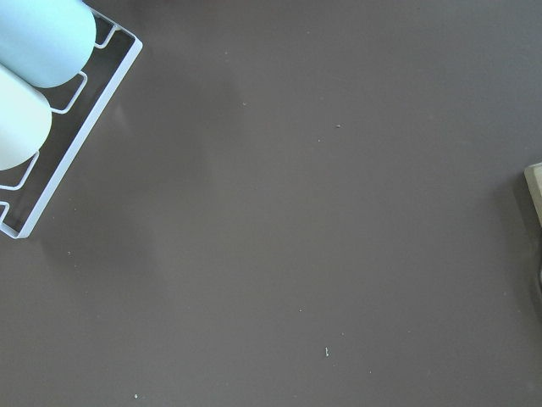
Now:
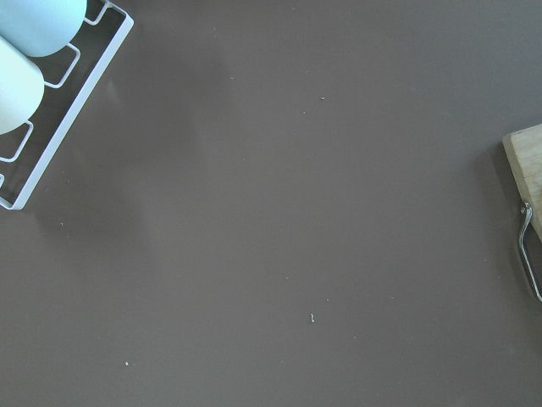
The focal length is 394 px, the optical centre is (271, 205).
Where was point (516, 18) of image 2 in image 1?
[539, 44]
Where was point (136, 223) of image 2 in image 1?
[145, 253]
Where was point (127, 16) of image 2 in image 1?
[136, 39]
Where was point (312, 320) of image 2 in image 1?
[327, 354]
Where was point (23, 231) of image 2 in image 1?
[29, 259]
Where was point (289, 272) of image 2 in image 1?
[302, 305]
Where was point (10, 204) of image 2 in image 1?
[16, 233]
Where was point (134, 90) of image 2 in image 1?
[143, 116]
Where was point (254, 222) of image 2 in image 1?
[267, 253]
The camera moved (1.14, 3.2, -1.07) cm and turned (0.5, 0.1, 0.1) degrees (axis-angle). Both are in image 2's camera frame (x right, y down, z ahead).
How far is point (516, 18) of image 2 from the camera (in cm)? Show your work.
Same point in image 1: (539, 44)
Lens distortion: small
Corrected for the turn = (539, 44) rotated by (-0.5, -0.1, -0.1) degrees = (537, 48)
Shift in y = 48 − 18 = 30 px
Pixels from centre = 48 − 205 = -157 px
Depth = (focal length × move down − pixels from centre × move ahead) / shift = (394 × 3.2 − (-157) × (-1.07)) / 30 = (1260.8 − 167.99) / 30 = 1092.81 / 30 = 36.4 cm
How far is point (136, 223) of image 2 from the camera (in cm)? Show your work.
Same point in image 1: (145, 253)
Lens distortion: small
Corrected for the turn = (145, 253) rotated by (-0.5, -0.1, -0.1) degrees = (144, 257)
Shift in y = 257 − 223 = 34 px
Pixels from centre = 257 − 205 = 52 px
Depth = (focal length × move down − pixels from centre × move ahead) / shift = (394 × 3.2 − 52 × (-1.07)) / 34 = (1260.8 − (-55.64)) / 34 = 1316.44 / 34 = 38.7 cm
